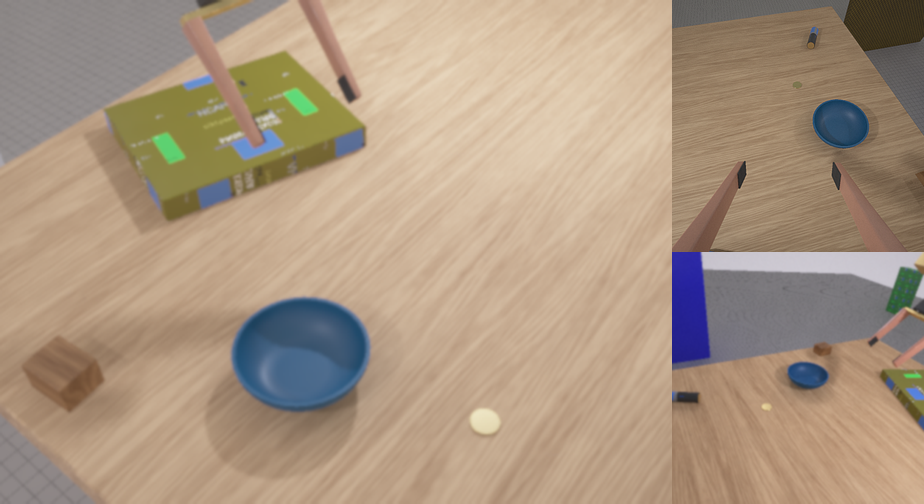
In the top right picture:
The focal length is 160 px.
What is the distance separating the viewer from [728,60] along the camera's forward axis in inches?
15.85

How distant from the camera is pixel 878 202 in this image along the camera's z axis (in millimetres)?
260

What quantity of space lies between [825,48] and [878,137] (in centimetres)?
27.7

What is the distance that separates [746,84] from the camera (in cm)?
36.7

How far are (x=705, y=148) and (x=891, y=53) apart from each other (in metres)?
1.644

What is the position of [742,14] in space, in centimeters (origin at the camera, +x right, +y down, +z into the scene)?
(-60.2, -119.6, 167.2)

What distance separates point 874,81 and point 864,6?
1.013m

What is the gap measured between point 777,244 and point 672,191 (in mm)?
188

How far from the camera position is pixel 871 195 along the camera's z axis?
264 millimetres

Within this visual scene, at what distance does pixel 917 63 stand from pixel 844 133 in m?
1.485

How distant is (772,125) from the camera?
318 millimetres

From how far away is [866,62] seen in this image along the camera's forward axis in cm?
41.5

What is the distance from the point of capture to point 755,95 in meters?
0.351

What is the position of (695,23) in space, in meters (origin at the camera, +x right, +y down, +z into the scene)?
(-1.049, -1.045, 1.569)

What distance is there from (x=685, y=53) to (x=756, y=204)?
42.8cm

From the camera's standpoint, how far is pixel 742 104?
339 millimetres

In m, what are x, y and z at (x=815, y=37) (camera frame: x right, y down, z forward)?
(0.045, -0.237, 0.430)

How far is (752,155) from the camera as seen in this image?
0.940 ft
